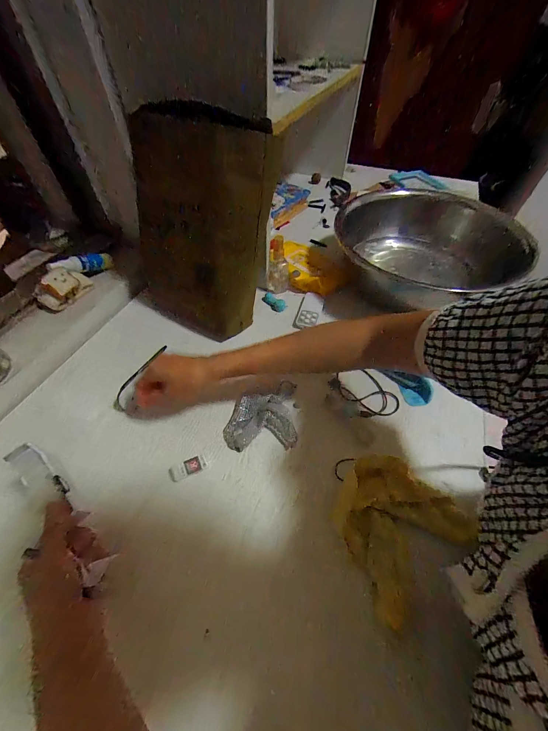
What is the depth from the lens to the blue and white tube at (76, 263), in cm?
56.3
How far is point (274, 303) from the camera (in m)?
0.588
